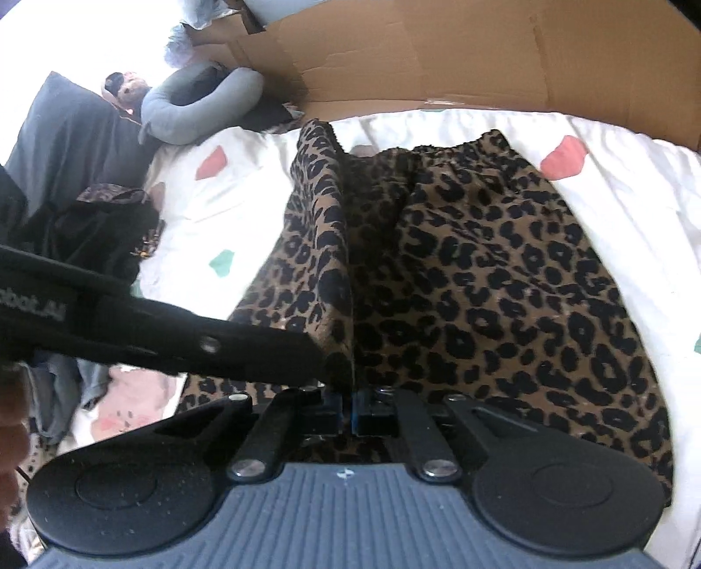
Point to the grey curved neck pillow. (197, 109)
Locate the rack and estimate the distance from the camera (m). This image doesn't seem to have a rack in it.
